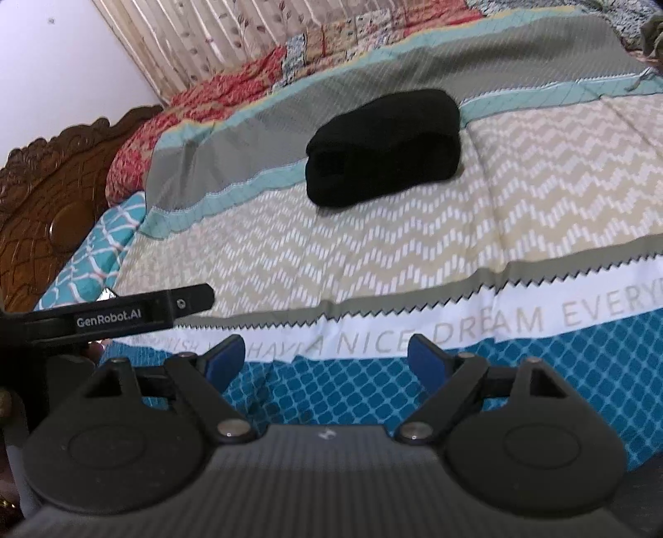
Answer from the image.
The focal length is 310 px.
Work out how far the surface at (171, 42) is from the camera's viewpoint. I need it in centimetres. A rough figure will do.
110 cm.
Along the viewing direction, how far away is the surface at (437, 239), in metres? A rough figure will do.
It's about 0.27 m away.
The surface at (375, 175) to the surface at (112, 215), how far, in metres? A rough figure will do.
Somewhere around 0.91 m.
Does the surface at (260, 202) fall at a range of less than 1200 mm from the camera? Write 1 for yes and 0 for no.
1
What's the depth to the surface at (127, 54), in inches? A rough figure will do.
The depth is 44 in.
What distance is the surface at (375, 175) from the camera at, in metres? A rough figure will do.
0.35 m or so.
